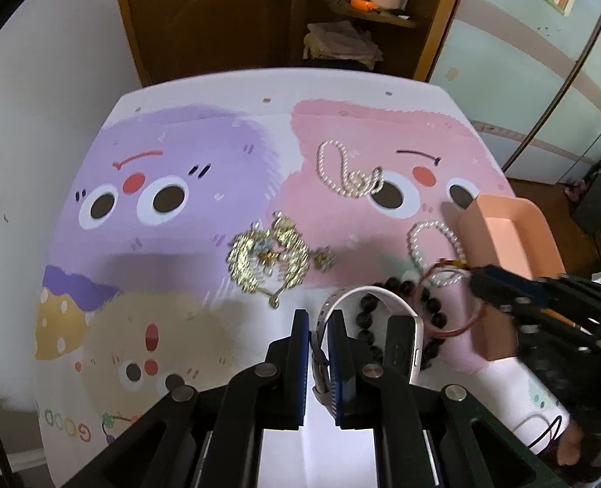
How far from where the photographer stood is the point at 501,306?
129mm

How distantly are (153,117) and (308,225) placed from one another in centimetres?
31.6

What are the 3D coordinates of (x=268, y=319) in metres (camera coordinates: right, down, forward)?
(-0.027, 0.064, 0.220)

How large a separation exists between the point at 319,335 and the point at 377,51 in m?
1.189

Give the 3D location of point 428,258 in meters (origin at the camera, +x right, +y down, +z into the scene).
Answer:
(0.131, 0.014, 0.254)

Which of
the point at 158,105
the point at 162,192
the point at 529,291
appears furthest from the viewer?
the point at 158,105

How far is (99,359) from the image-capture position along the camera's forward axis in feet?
0.616

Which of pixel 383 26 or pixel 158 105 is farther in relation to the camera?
pixel 383 26

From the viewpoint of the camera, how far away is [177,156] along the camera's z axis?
0.303 metres

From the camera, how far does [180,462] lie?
1.64 inches

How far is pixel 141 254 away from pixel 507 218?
0.446 m

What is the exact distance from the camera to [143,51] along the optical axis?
0.963m

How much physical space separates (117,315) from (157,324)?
0.048 metres

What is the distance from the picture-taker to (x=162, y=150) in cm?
30.9

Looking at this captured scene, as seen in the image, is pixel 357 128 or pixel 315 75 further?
pixel 315 75

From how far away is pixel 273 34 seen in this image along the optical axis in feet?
3.464

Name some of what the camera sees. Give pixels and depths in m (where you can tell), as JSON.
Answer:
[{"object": "pink watch", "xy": [395, 331], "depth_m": 0.127}, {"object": "wooden door", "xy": [210, 13]}, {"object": "tablecloth", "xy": [175, 304], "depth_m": 0.221}, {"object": "comb", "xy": [266, 257], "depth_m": 0.245}]

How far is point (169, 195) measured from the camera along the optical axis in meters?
0.276
